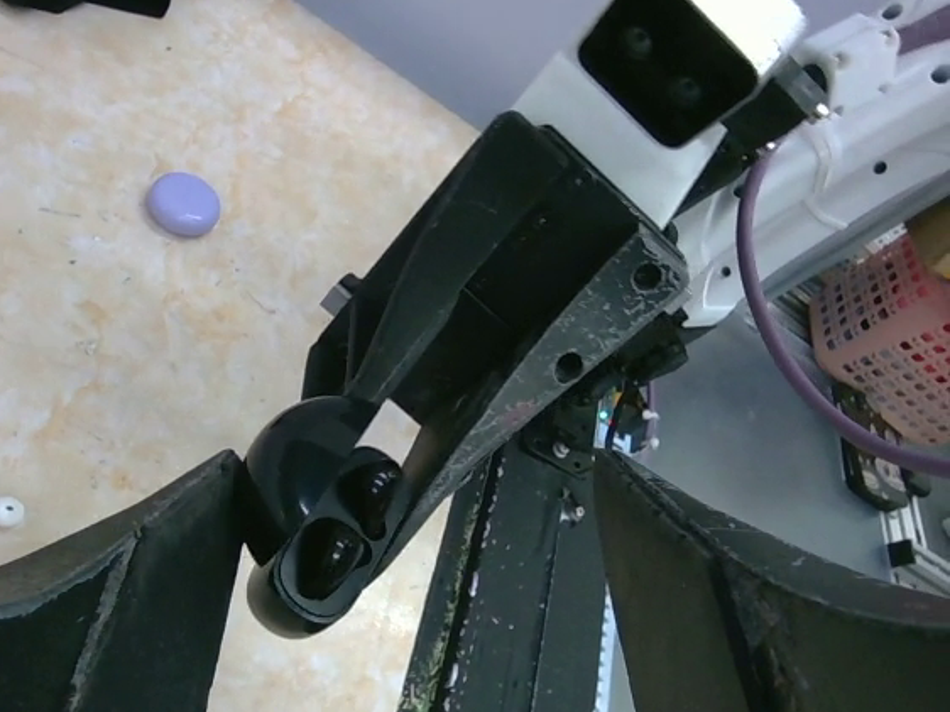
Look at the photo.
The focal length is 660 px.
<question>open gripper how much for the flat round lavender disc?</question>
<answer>50 mm.</answer>
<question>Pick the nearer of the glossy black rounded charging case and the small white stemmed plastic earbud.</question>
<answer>The glossy black rounded charging case.</answer>
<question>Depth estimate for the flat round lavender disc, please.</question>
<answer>463 mm.</answer>
